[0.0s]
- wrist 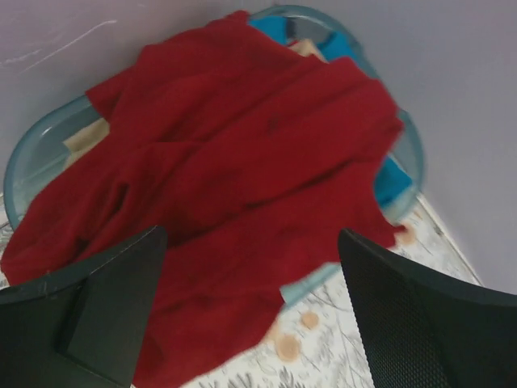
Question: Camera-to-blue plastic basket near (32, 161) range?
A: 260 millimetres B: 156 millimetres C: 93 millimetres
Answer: A

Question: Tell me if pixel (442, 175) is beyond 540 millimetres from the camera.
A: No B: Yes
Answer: A

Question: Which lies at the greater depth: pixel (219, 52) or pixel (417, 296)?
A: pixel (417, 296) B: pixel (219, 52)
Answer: B

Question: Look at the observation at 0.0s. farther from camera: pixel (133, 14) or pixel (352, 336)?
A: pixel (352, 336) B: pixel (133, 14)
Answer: A

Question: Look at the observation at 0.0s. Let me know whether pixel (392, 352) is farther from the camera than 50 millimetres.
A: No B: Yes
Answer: B

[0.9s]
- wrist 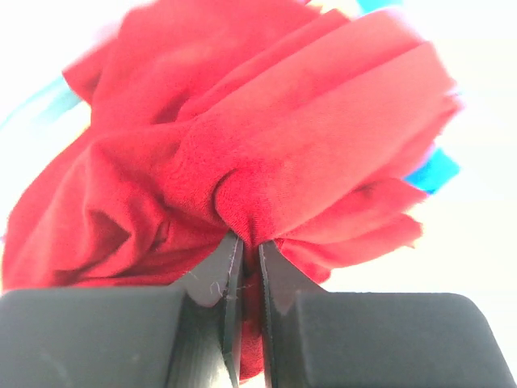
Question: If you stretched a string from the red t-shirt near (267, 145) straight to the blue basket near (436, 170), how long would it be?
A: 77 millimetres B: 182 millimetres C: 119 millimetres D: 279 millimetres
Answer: B

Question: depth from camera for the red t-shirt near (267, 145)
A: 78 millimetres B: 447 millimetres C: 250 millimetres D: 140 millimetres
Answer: D

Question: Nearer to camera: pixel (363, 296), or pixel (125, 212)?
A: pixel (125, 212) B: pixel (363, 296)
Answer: B

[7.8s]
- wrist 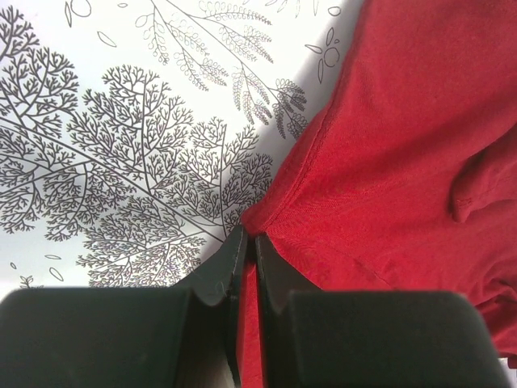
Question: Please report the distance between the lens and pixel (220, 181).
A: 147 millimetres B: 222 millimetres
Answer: A

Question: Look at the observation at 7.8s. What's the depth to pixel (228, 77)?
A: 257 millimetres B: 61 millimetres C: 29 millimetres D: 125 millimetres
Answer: D

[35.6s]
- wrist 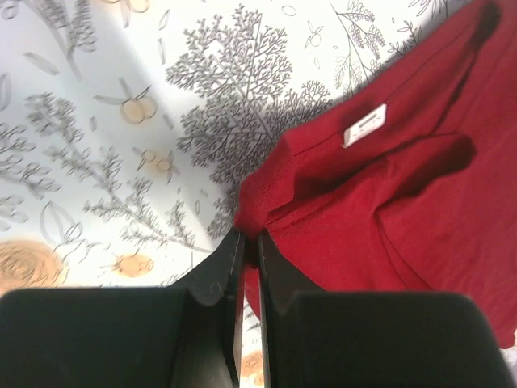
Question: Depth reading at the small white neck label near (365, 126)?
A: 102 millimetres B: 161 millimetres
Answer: B

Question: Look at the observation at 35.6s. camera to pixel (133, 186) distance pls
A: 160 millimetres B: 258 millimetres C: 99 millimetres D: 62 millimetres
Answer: A

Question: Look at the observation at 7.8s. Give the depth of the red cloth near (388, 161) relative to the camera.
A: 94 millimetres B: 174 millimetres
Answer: B

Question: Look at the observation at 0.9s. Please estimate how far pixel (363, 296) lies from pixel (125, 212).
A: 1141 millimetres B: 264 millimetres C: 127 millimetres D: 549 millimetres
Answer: C

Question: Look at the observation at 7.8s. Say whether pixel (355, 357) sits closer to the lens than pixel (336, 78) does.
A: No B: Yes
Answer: B

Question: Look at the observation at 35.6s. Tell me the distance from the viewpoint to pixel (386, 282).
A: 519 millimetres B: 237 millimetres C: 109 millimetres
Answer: B

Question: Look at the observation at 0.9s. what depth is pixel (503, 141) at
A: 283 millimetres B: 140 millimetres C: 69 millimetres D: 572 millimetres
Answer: A

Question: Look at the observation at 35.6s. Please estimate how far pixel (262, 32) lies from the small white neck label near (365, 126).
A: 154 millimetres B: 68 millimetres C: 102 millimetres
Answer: B

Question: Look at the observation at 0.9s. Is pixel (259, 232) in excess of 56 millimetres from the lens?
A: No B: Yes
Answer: B

